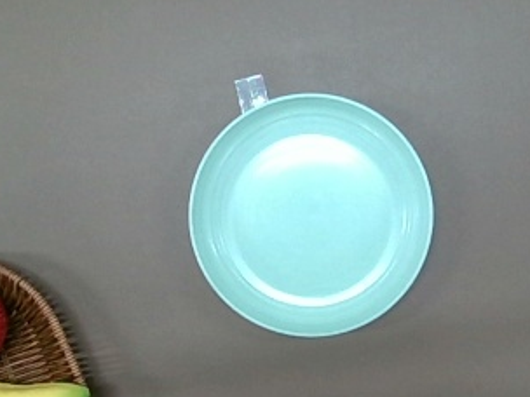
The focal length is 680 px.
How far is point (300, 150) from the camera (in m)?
0.560
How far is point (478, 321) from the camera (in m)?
0.575
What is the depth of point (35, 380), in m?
0.584
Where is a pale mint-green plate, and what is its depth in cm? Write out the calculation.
Pixel: (312, 215)
Opposite edges: (189, 215), (431, 215)
Size in pixels = 431 − 189 = 242 px
Physical size ≈ 19.7 cm
Depth = focal length × physical size ÷ size in pixels = 680 × 19.7 ÷ 242 = 55.4 cm
